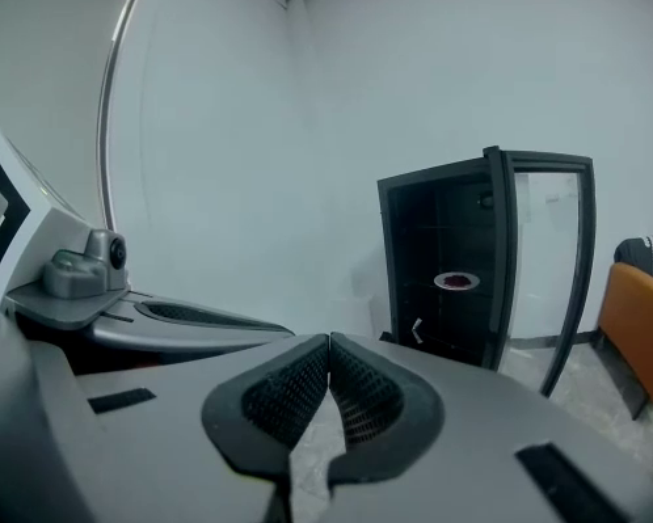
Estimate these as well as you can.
1. Roughly how much farther back than pixel 420,235 is pixel 316,307, in millimetres? A rough figure will do. Write numbers in words.
Five hundred thirty-six millimetres
2. Compute the depth of pixel 367,254 in camera coordinates. Report lengths in millimetres. A rough figure will do. Write numbers in words.
One thousand two hundred forty-five millimetres
3. Is it the case that pixel 350,248 is closer to the camera than pixel 281,131? Answer yes or no.
No
4. what is distance of pixel 308,232 to the camera
Report lengths in millimetres. A rough figure will do. Write numbers in words.
One thousand one hundred ninety-five millimetres
5. what's the real distance pixel 281,131 to pixel 316,307
Report lengths in millimetres. A rough figure will do. Write numbers in words.
One thousand one hundred twelve millimetres
6. Tell me how far into the scene pixel 327,116 sits, measured from the camera. Report lengths in millimetres. A rough figure will do. Write numbers in words.
One thousand eighty-eight millimetres
